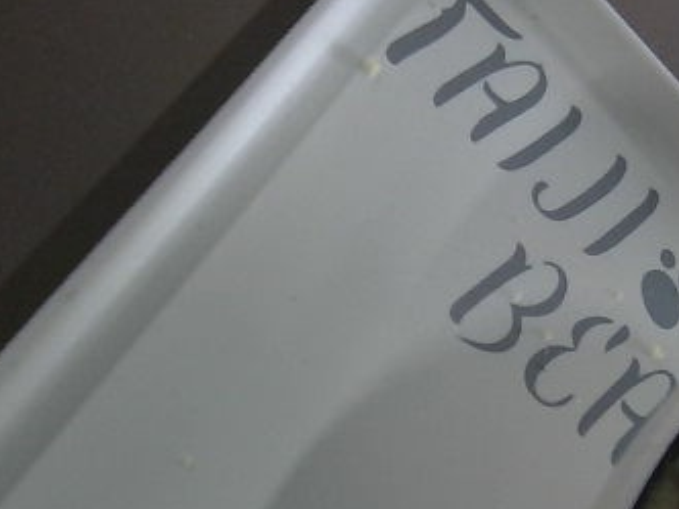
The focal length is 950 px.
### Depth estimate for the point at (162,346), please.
~17.3 centimetres

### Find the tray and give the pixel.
(199,505)

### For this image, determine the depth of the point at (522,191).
~21.5 centimetres

